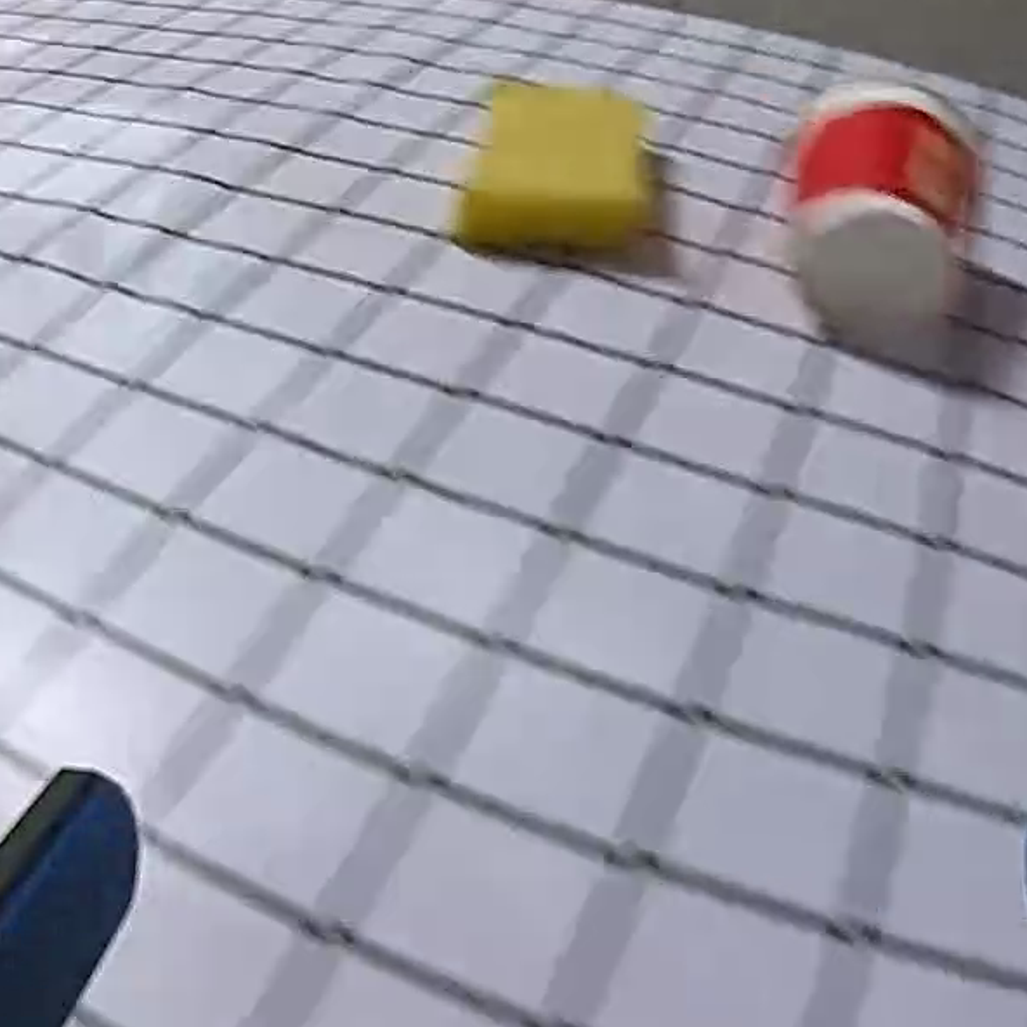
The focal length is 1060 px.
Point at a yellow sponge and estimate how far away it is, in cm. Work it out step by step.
Position in the image: (557, 167)
Endpoints: (472, 165), (647, 165)
Size in the image = 647 − 472 = 175 px
True size ≈ 6.2 cm
Depth = focal length × true size ÷ size in the image = 1060 × 6.2 ÷ 175 = 37.6 cm
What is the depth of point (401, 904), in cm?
18.8
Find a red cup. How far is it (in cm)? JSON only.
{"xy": [887, 215], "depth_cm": 30.4}
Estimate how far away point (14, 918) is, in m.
0.080
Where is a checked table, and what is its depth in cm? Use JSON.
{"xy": [429, 684], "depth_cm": 22.8}
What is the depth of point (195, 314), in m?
0.325
